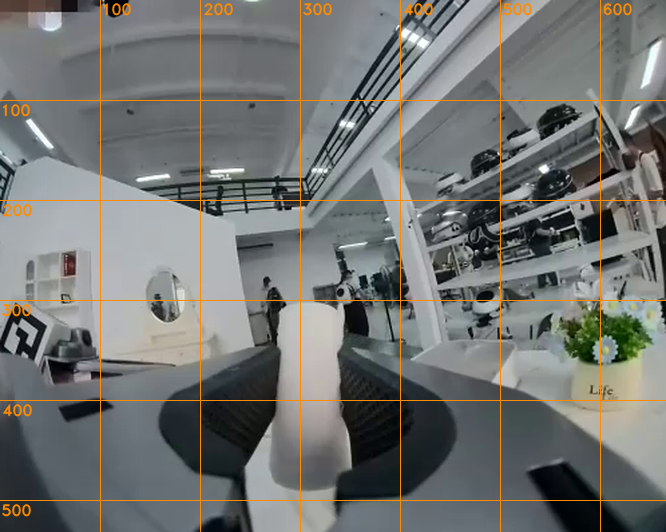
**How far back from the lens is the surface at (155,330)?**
1.71 m

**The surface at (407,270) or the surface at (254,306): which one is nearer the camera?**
the surface at (407,270)

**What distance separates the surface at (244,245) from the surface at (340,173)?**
3.22 m

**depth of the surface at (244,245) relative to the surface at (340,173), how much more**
1.88 m

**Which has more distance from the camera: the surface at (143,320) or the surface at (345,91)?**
the surface at (345,91)

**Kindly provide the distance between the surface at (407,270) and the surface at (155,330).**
2.96 m

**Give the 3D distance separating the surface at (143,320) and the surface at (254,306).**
3.11 m

